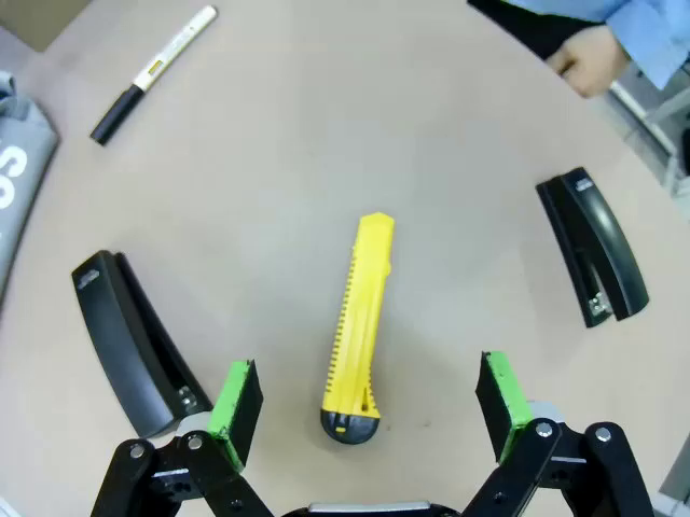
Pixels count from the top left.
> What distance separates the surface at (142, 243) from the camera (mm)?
~238 mm
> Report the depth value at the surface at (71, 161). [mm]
~236 mm
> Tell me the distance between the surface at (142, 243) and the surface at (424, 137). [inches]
~8.2 in
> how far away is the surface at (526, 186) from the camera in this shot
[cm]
~27.1 cm
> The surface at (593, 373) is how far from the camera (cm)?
~26.4 cm
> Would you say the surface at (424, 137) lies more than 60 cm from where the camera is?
Nope
